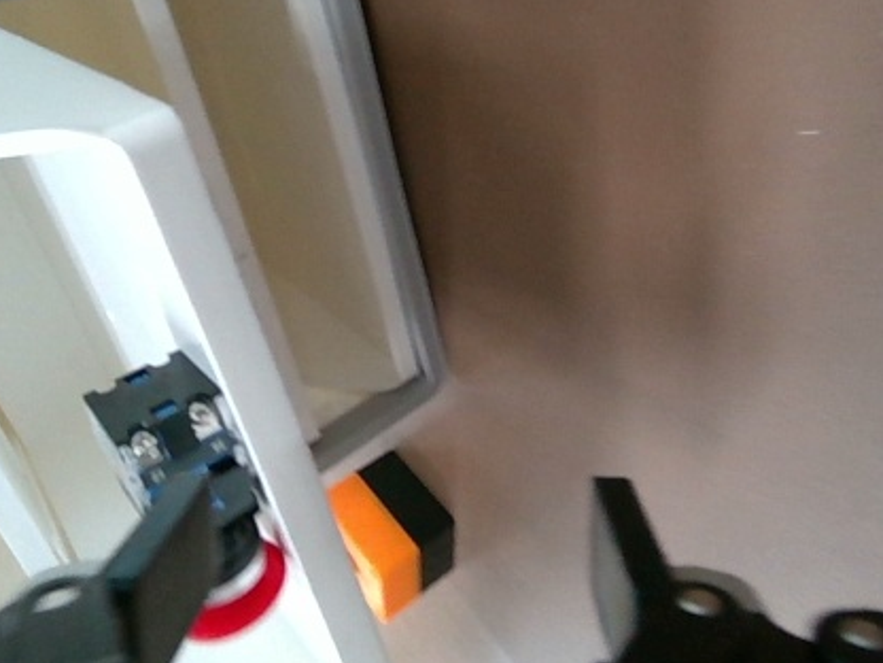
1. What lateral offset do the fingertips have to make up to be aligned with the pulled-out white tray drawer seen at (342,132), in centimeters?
4.3 centimeters to the left
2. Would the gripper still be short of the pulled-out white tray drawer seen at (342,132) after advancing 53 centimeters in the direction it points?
No
